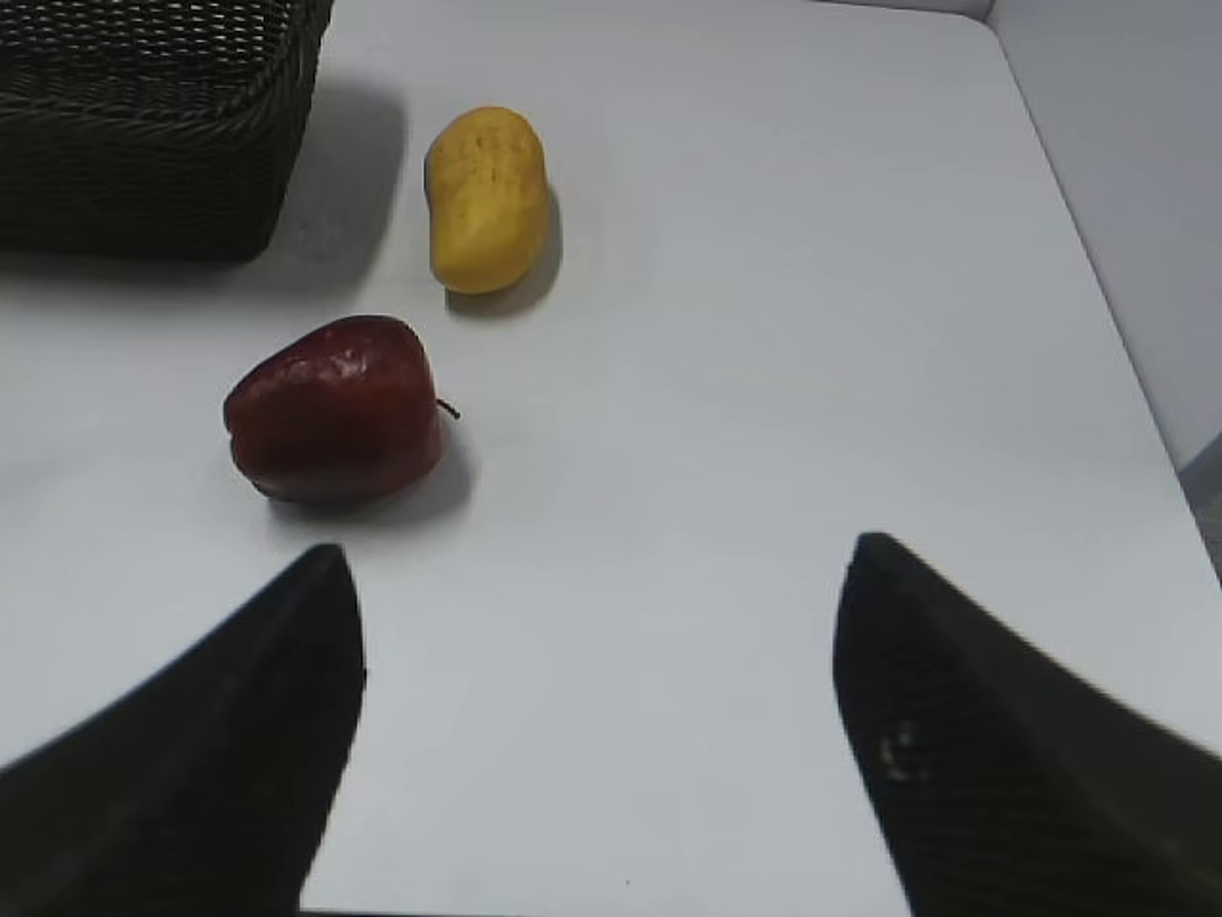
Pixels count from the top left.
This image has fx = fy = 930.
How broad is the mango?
About 2.4 inches.
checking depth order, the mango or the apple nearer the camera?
The apple.
